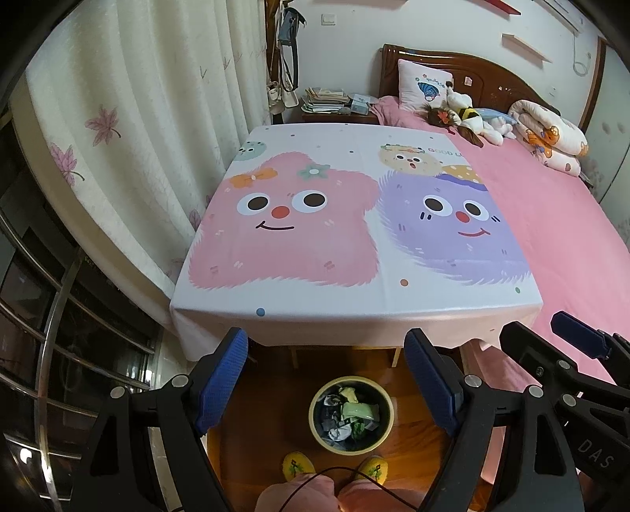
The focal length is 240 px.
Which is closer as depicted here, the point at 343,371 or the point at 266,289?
the point at 266,289

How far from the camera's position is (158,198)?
0.361m

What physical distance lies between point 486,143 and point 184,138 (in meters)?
1.435

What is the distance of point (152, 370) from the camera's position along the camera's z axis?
21.24 inches

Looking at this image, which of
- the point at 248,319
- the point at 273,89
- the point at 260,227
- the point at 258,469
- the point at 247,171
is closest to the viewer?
the point at 248,319

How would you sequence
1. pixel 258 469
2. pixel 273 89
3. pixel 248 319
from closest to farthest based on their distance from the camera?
1. pixel 248 319
2. pixel 258 469
3. pixel 273 89

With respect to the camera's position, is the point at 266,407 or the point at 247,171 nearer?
the point at 247,171

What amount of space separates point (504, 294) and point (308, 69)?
1.686 meters

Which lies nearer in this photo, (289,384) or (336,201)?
(336,201)

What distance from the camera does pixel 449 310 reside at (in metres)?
0.326

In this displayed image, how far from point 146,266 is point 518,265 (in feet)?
2.236

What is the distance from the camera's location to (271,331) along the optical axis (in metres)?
0.359

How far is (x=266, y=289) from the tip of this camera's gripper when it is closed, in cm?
23.6

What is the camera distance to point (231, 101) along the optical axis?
61.2 centimetres

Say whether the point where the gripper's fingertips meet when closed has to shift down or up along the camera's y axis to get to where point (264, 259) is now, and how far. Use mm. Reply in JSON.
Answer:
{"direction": "up", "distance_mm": 47}

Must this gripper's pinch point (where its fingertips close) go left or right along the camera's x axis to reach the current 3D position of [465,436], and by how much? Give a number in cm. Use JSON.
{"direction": "right", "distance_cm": 4.2}

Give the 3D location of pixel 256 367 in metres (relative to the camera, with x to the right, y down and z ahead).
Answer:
(-0.266, 0.392, 0.875)

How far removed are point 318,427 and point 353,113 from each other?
1.538m

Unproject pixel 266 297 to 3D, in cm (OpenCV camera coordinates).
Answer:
(-8.3, 4.3, 34.3)

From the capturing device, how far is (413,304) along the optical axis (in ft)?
1.095

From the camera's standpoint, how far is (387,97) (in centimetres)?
124.6

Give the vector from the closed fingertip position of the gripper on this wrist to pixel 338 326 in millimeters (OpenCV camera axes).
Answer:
(21, 48, 208)

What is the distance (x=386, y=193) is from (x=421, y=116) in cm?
105.7

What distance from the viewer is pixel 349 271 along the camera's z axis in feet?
1.207

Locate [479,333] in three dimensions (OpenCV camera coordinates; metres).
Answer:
(0.296, 0.125, 0.382)

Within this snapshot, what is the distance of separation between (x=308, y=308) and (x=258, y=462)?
29.99 inches

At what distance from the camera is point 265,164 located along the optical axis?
55.3 centimetres
